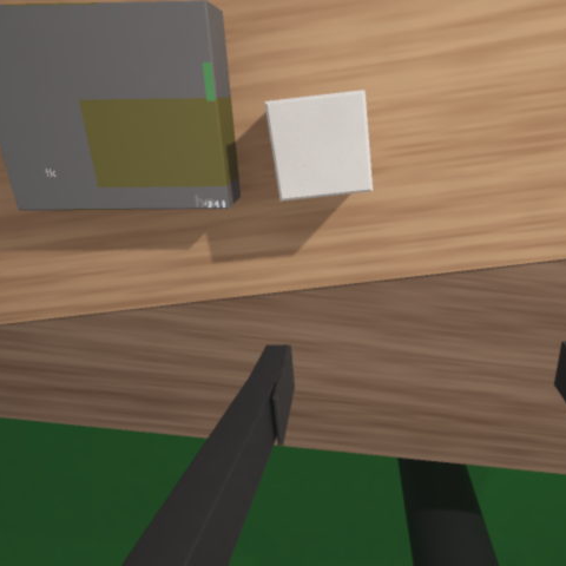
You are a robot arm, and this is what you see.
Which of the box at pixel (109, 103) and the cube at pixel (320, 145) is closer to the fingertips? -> Of the cube at pixel (320, 145) and the box at pixel (109, 103), the fingers are closer to the cube.
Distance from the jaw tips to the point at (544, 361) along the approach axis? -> The approach-axis offset between the TCP and the point at (544, 361) is 12.3 centimetres.
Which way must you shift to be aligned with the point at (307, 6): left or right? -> Relative to the gripper, the point at (307, 6) is on the left.
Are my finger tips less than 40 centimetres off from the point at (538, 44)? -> Yep
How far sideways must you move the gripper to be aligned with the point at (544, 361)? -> Taken left-right from the claw, the point at (544, 361) is located 10.3 centimetres to the right.
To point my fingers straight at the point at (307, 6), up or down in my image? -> Seen from the hand camera, aiming at the point at (307, 6) calls for a shift up.
